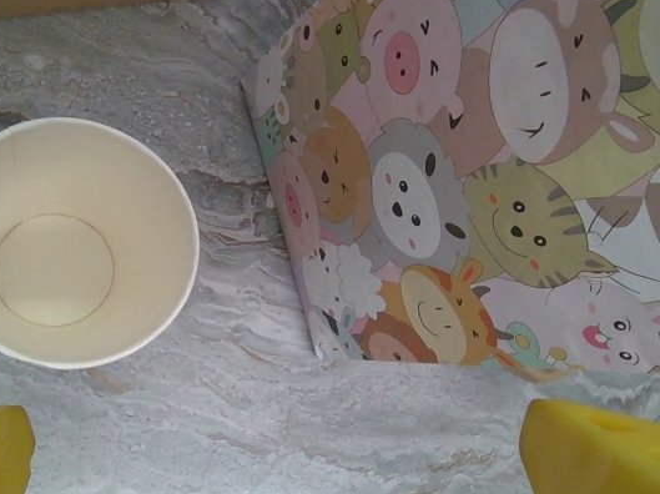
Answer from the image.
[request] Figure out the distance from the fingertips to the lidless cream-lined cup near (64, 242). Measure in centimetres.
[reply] It's 20.9 centimetres.
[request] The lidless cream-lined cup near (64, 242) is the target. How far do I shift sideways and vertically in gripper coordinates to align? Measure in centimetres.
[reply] Shift 11.4 centimetres left and 4.1 centimetres down.
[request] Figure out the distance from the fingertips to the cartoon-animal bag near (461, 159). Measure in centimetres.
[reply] It's 14.9 centimetres.
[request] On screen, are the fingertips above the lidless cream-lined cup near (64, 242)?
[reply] No.
